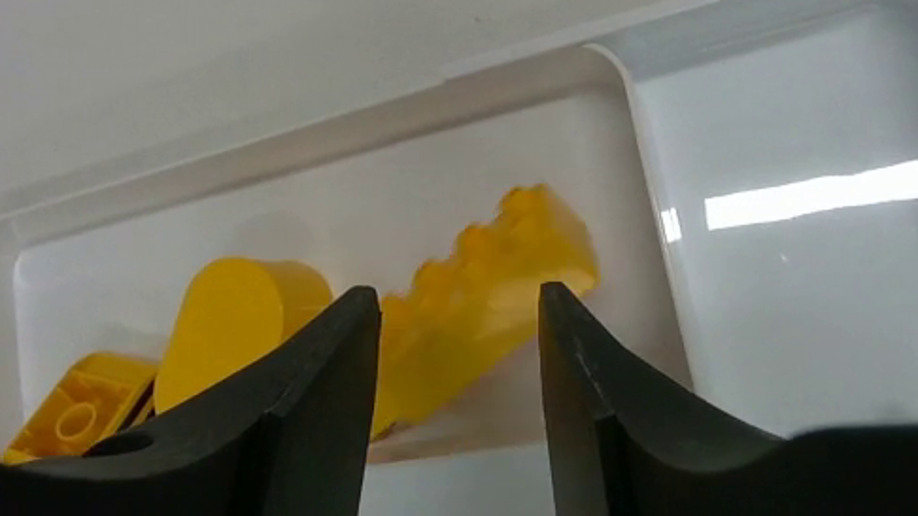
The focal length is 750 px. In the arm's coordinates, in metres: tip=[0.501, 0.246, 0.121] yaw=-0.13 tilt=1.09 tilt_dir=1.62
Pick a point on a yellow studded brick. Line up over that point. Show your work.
Yellow studded brick: pixel (527, 244)
Going straight down, the gripper lands at: (505, 308)
Error right in the picture ≈ 0.007 m
Error up in the picture ≈ 0.015 m
Picture right, in the arm's axes = (cos(yaw), sin(yaw)) = (cos(-0.13), sin(-0.13)) = (0.992, -0.130)
Picture up, in the arm's axes = (-sin(yaw), cos(yaw)) = (0.130, 0.992)
Move = error right × picture right + error up × picture up = 0.007 × (0.992, -0.130) + 0.015 × (0.130, 0.992) = (0.009, 0.014) m
Goal = tip + move = (0.501, 0.246) + (0.009, 0.014) = (0.510, 0.260) m
Distance to move = √(0.009² + 0.014²) = 0.017 m
Already lined up (within 0.02 m)? 0.017 < 0.02, so yes
